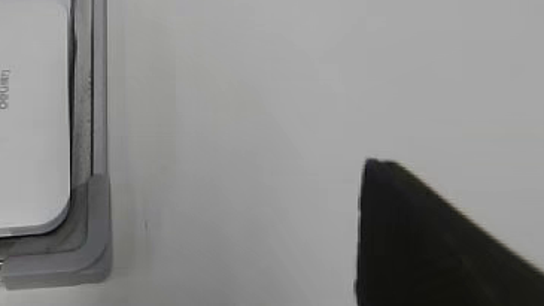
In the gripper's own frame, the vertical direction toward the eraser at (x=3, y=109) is down.
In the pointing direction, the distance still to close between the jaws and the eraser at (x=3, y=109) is 22 centimetres.
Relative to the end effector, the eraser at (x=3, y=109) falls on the left.
